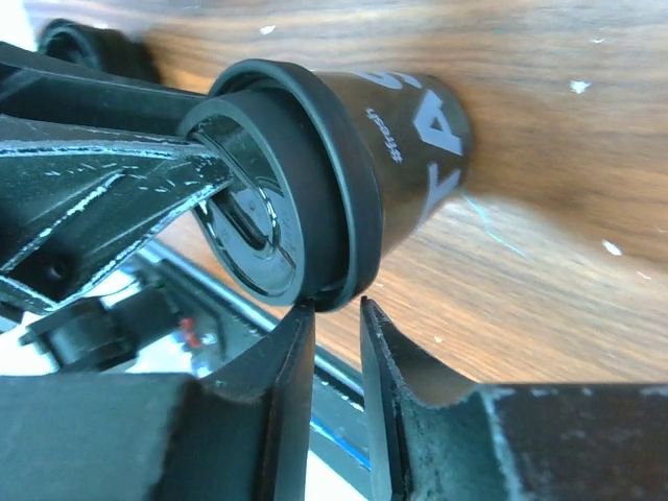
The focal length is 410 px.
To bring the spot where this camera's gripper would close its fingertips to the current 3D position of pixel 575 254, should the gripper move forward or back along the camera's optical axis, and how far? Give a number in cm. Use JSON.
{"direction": "forward", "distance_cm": 2.5}

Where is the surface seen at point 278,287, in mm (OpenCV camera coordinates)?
(-22, 10, 140)

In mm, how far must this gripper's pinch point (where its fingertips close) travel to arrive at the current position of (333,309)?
15

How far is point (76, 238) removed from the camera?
0.138m

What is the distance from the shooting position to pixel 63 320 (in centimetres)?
39.6

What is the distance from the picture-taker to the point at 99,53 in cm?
30.0

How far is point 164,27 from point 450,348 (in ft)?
1.018

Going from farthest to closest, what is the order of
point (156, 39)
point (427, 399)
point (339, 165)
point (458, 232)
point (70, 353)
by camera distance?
point (70, 353) → point (156, 39) → point (458, 232) → point (339, 165) → point (427, 399)

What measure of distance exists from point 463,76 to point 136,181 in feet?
0.451

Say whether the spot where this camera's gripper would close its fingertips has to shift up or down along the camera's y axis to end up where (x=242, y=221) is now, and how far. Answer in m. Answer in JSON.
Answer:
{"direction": "up", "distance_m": 0.031}

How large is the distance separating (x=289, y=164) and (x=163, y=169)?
48 millimetres

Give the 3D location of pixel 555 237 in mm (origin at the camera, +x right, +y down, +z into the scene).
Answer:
(93, -8, 177)

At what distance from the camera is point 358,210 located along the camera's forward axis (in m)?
0.113

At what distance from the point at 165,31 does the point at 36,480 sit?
0.356m

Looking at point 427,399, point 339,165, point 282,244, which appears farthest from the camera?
point 282,244

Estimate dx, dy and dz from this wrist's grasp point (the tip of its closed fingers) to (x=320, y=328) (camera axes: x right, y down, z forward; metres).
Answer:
(-0.016, 0.039, 0.179)

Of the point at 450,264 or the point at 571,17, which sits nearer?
the point at 571,17

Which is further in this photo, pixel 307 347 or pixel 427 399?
pixel 307 347

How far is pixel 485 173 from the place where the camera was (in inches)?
7.34

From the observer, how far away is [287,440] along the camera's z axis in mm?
87

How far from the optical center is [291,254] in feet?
0.421

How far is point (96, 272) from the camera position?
142 millimetres

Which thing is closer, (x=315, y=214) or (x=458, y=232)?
(x=315, y=214)

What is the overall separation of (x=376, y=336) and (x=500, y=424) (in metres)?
0.076

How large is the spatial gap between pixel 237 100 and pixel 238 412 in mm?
94

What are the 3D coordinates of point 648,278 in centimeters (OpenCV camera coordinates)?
(12.0, 0.8, 15.9)

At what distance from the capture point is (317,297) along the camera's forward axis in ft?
0.439
